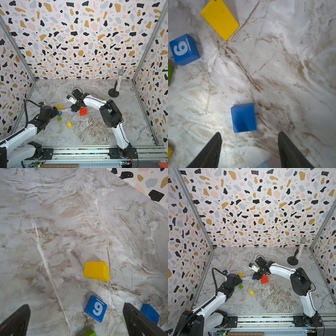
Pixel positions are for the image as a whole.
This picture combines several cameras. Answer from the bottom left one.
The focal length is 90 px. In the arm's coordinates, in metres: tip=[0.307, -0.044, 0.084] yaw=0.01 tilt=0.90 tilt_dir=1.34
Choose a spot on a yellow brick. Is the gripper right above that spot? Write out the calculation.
Yellow brick: at (95, 271)
Where the gripper would land: (63, 306)
Offset right in the image ≈ 0.056 m
Offset up in the image ≈ 0.056 m
Image right, in the arm's axes = (cos(yaw), sin(yaw)) = (cos(0.01), sin(0.01)) = (1.000, 0.010)
Image up, in the arm's axes = (-sin(yaw), cos(yaw)) = (-0.010, 1.000)
Move = offset right × image right + offset up × image up = 0.056 × (1.000, 0.010) + 0.056 × (-0.010, 1.000) = (0.055, 0.057) m
New position = tip + move = (0.307, -0.044) + (0.055, 0.057) = (0.362, 0.013) m
Length of the move = √(0.055² + 0.057²) = 0.079 m
Lined up (within 0.02 m)? 0.079 ≥ 0.02, so no
